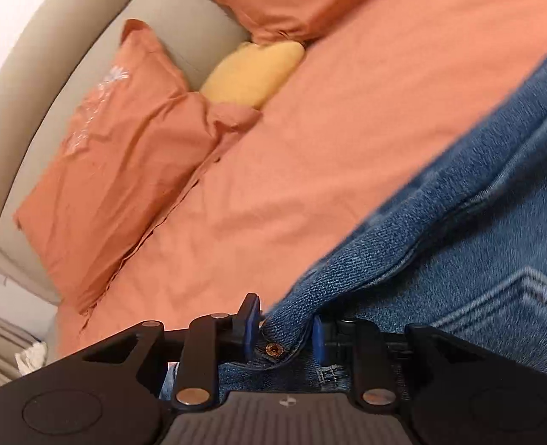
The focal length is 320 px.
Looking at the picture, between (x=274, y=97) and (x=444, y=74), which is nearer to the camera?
(x=444, y=74)

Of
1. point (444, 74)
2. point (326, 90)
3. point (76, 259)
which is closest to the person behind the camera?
point (444, 74)

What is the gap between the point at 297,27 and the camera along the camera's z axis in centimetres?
54.5

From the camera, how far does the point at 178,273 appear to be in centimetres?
44.8

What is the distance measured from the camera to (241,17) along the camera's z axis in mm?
603

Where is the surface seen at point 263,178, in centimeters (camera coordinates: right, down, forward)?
(-1.4, -5.9, 41.9)

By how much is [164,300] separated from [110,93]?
43.3 centimetres

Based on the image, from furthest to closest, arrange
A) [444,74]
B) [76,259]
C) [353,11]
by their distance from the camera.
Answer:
[76,259], [353,11], [444,74]

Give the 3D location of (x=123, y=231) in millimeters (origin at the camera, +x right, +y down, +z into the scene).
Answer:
(-311, 18, 604)

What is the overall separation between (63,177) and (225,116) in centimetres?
39.4

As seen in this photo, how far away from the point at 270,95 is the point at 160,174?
254mm

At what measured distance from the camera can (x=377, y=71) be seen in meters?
0.370

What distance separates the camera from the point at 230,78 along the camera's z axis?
1.960ft

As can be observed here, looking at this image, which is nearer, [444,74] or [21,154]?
[444,74]

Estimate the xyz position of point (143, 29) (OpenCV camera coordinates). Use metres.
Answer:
(-0.317, -0.460, 0.606)

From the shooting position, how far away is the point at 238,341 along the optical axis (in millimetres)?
93

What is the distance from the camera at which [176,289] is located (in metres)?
0.430

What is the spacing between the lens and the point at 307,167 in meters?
0.365

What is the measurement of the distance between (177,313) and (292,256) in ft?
0.636

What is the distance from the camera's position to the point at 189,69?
2.274ft

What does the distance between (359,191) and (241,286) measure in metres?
0.158

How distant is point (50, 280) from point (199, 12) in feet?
3.069
